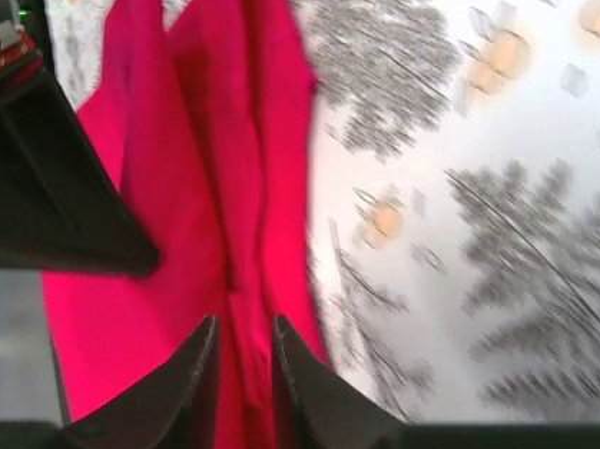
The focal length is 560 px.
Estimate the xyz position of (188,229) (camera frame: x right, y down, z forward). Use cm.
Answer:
(-4.5, 0.2, 22.4)

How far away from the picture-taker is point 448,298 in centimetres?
17.0

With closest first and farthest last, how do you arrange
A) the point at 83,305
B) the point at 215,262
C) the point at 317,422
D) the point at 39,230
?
the point at 317,422
the point at 39,230
the point at 215,262
the point at 83,305

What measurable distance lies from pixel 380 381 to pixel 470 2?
0.119 metres

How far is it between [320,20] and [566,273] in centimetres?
12.4

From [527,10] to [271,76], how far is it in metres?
0.096

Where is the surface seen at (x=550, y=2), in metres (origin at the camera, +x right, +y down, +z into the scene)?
(0.062, -0.055, 0.148)

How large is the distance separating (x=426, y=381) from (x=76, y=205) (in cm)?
13.2

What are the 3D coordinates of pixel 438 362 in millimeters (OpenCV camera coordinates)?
(42, 42, 172)

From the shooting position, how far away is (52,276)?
1.061ft

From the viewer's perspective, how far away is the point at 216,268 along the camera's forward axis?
0.752 feet

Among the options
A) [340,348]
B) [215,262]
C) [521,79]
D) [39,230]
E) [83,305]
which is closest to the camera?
[521,79]

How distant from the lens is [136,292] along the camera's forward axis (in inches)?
9.27

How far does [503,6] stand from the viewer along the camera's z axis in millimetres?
157

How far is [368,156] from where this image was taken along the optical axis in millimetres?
194

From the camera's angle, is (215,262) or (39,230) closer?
(39,230)

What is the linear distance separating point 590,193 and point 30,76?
0.167m

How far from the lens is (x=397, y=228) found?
0.184 m

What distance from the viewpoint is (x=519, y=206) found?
0.154m

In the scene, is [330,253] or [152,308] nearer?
[330,253]

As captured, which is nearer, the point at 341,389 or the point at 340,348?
the point at 341,389

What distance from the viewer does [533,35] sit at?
15.1cm

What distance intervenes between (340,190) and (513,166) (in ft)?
0.212
